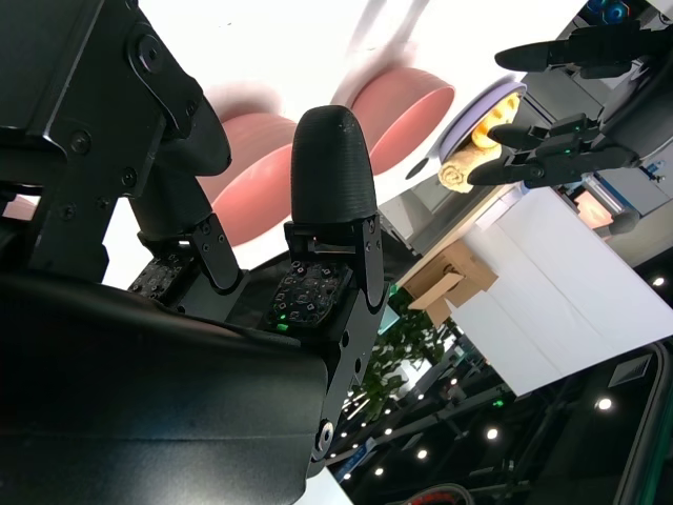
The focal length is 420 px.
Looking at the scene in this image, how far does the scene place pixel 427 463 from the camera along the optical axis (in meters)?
4.723

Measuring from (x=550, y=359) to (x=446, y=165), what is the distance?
190.9 centimetres

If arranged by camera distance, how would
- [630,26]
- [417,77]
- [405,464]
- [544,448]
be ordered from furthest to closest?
[405,464] → [544,448] → [417,77] → [630,26]

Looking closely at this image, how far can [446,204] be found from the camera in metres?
2.077

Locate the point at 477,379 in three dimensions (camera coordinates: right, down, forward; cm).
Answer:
(151.4, 135.4, 451.6)

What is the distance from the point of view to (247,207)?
1.236 feet

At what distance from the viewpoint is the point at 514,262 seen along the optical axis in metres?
2.187

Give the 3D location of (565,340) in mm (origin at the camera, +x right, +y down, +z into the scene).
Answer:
(1167, 439, 2128)

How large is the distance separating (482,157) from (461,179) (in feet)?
0.203

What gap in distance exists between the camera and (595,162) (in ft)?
0.905

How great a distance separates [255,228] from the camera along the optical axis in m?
0.379

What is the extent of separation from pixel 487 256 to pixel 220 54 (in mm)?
2215

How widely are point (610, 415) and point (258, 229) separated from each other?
3867 mm

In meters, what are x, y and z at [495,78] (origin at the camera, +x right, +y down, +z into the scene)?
(0.252, -0.285, 0.664)

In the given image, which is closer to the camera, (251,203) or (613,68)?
(613,68)

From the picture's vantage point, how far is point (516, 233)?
214.2 centimetres

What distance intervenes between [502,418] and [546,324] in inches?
107.62

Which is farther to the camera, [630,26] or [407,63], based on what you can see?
[407,63]

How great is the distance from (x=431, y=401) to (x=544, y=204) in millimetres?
3345

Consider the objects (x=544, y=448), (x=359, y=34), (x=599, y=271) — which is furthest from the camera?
(x=544, y=448)

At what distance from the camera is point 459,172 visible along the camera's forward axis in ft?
2.285

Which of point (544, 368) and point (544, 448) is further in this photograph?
point (544, 448)

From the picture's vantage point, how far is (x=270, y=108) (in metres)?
0.333
